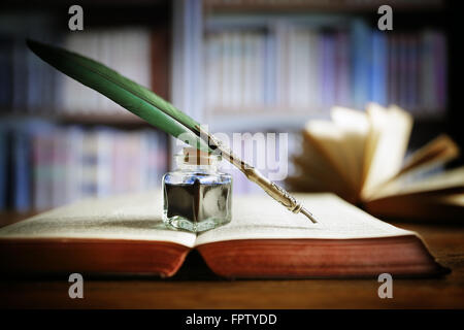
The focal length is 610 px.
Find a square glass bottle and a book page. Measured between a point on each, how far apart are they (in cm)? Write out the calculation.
Square glass bottle: pixel (197, 193), depth ≈ 41.8 cm
Book page: pixel (297, 225), depth ≈ 41.6 cm
Gap across the image ≈ 7.2 cm
Depth gap = 41.8 − 41.6 = 0.2 cm
Distance = √(gap across the image² + depth gap²) = √(7.2² + 0.2²) = 7.2 cm
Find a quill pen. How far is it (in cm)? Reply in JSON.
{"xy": [155, 113], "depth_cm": 42.1}
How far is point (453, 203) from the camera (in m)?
0.543
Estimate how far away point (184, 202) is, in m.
0.420
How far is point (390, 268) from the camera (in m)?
0.367
